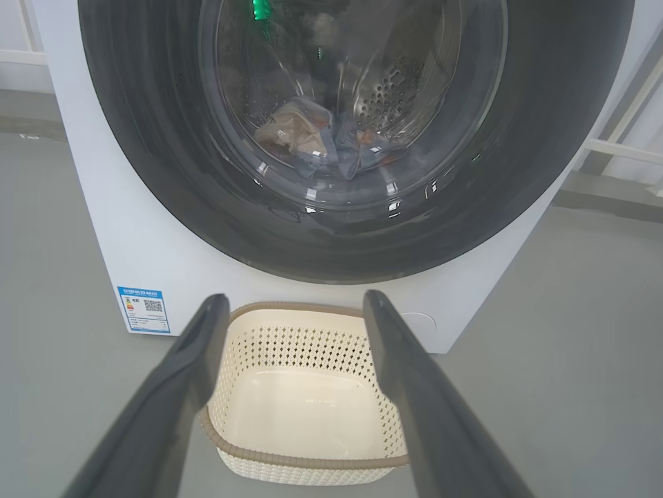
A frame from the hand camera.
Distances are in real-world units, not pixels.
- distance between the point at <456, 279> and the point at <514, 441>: 27.2cm
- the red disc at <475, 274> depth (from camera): no red disc in this image
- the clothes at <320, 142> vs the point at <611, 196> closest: the clothes at <320, 142>
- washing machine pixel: <92, 173>
